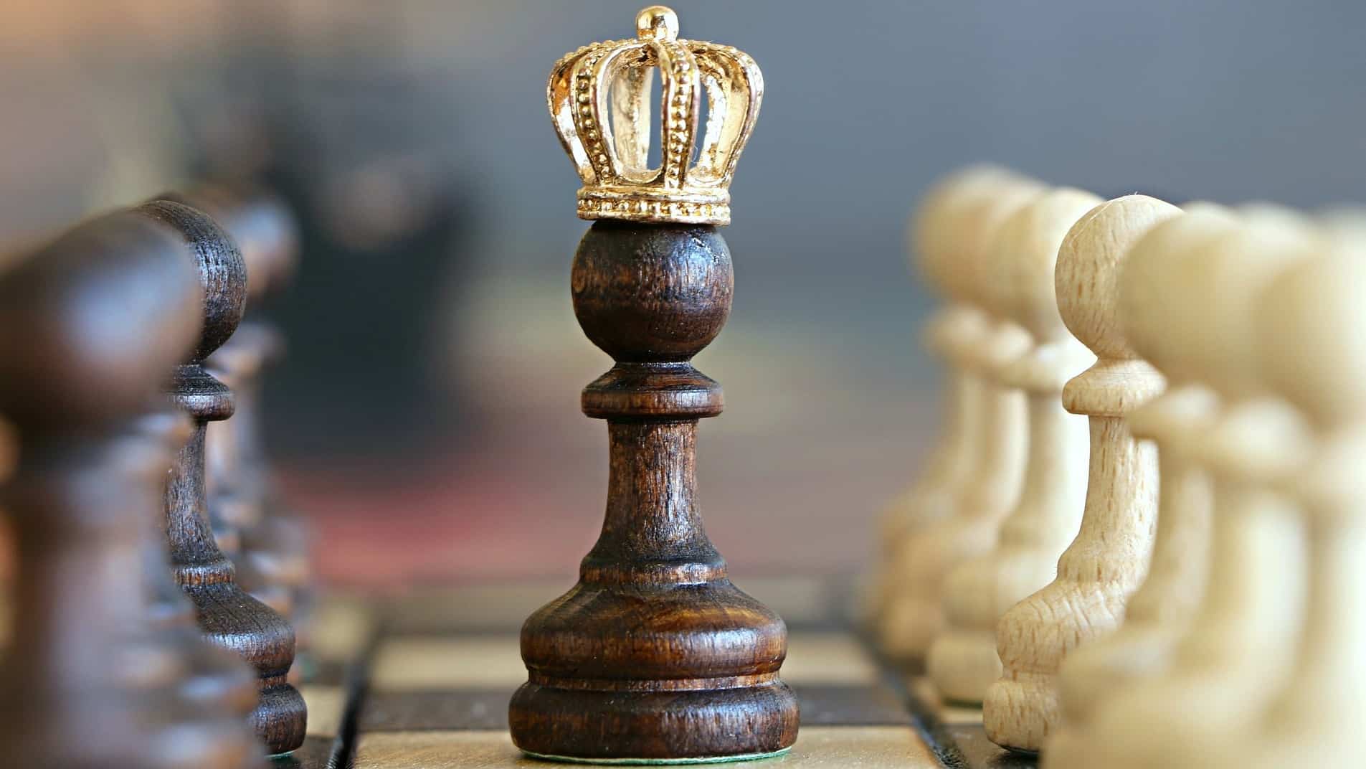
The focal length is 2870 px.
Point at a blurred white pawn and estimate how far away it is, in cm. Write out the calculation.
Pixel: (1047, 451)
Edges: (977, 701), (1063, 189)
Span in pixels = √((1063 − 977)² + (701 − 189)²) = 519 px
Actual span ≈ 5.0 cm
Depth = focal length × actual span ÷ span in pixels = 2870 × 5.0 ÷ 519 = 27.6 cm
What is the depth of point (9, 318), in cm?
17.3
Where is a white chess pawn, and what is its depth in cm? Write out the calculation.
Pixel: (1106, 491)
Edges: (1035, 749), (1134, 196)
Span in pixels = √((1134 − 1035)² + (749 − 196)²) = 562 px
Actual span ≈ 4.8 cm
Depth = focal length × actual span ÷ span in pixels = 2870 × 4.8 ÷ 562 = 24.5 cm
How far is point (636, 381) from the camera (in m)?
0.250
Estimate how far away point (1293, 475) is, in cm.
19.0
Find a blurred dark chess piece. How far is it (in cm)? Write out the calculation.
Pixel: (191, 496)
Edges: (183, 205), (269, 750)
Span in pixels = √((269 − 183)² + (750 − 205)²) = 552 px
Actual span ≈ 4.6 cm
Depth = focal length × actual span ÷ span in pixels = 2870 × 4.6 ÷ 552 = 23.9 cm
